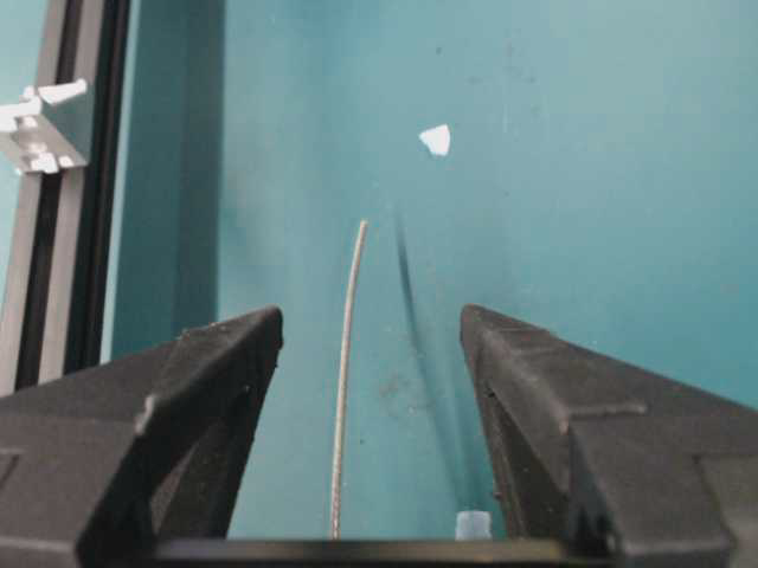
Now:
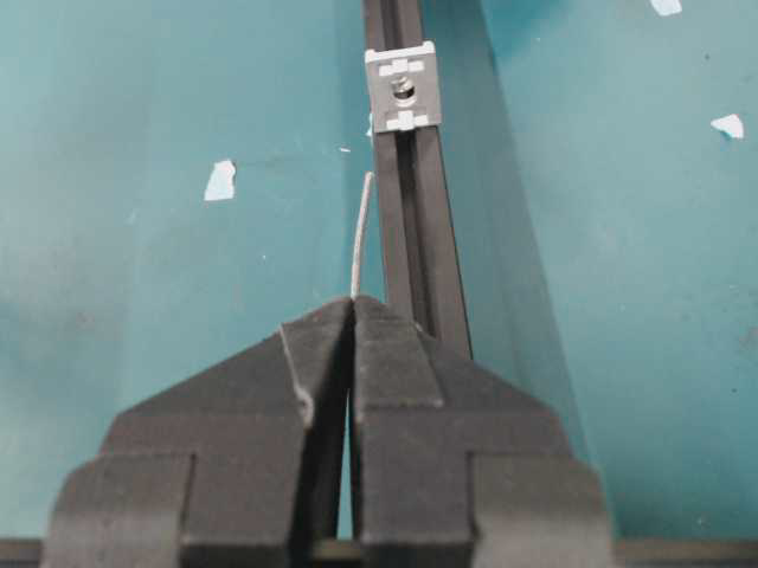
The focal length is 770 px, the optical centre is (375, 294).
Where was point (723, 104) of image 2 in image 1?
[436, 110]
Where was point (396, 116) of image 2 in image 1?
[38, 157]
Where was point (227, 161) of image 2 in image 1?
out of view
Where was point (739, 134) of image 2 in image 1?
[444, 149]
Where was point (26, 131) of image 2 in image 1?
out of view
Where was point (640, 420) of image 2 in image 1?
[269, 469]
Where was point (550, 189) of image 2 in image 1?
[243, 207]
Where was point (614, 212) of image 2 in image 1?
[299, 237]
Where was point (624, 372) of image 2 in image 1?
[267, 417]
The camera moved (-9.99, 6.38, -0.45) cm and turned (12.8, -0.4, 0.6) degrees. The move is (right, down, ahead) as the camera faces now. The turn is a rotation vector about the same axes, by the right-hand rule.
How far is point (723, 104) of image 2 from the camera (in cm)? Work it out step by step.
Match in image 1: (436, 110)
Lens distortion: small
With the camera's turn undone = (436, 110) rotated by (-12.8, 0.4, -0.6) degrees = (439, 285)
Shift in x = 439 - 723 = -284 px
Pixels from centre = 439 - 375 = 64 px
Depth = (focal length × move right - pixels from centre × move ahead) / shift = (770 × (-9.99) - 64 × (-0.45)) / (-284) = (-7692.3 - (-28.8)) / (-284) = -7663.5 / (-284) = 27.0 cm
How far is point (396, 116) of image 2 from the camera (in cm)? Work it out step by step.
Match in image 1: (38, 157)
Lens distortion: small
With the camera's turn undone = (38, 157) rotated by (-12.8, 0.4, -0.6) degrees = (49, 334)
Shift in x = 49 - 396 = -347 px
Pixels from centre = 49 - 375 = -326 px
Depth = (focal length × move right - pixels from centre × move ahead) / shift = (770 × (-9.99) - (-326) × (-0.45)) / (-347) = (-7692.3 - 146.7) / (-347) = -7839 / (-347) = 22.6 cm
